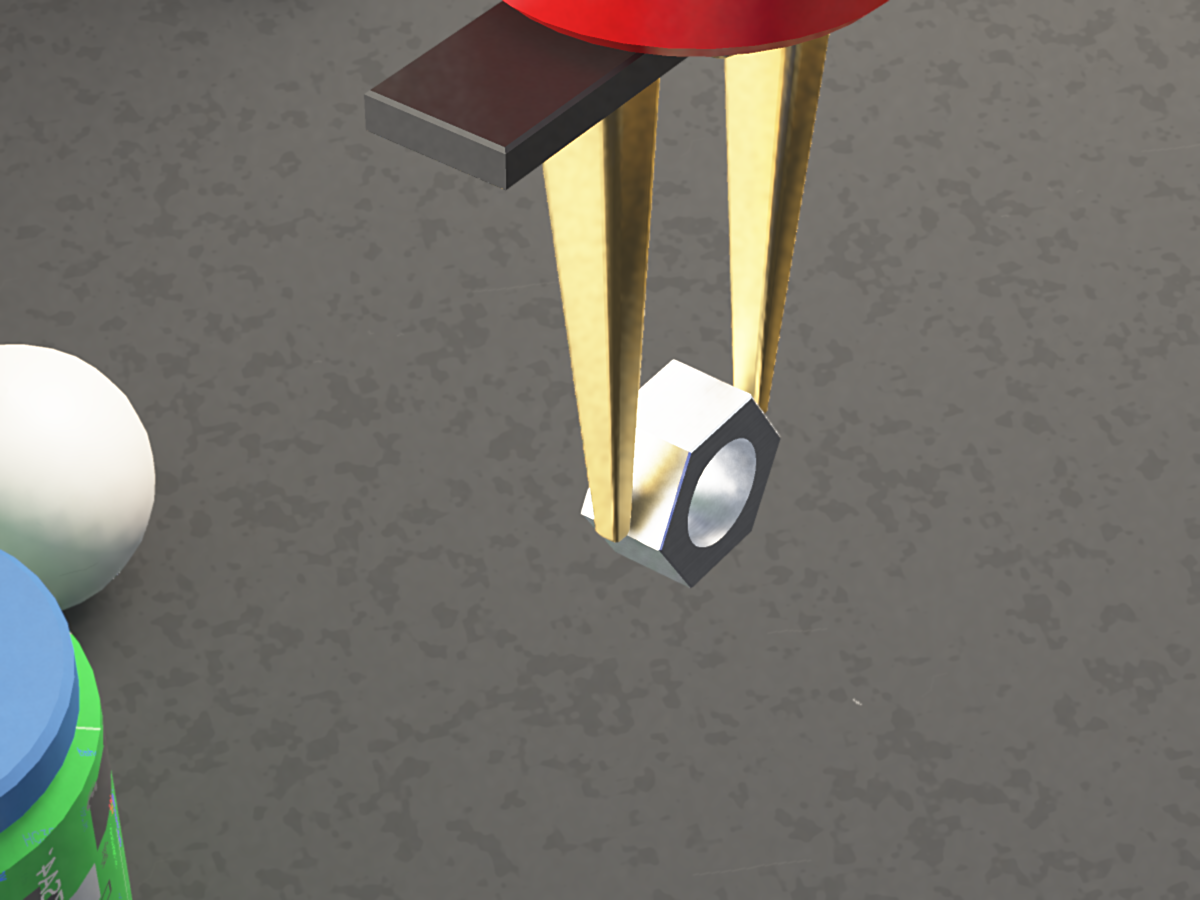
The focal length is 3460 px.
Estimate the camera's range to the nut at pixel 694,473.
roughly 477 millimetres

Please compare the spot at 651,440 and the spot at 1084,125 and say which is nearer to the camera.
the spot at 651,440

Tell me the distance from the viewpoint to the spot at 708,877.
roughly 813 millimetres

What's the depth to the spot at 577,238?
roughly 441 millimetres

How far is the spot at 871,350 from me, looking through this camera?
roughly 922 millimetres

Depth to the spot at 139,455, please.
roughly 835 millimetres

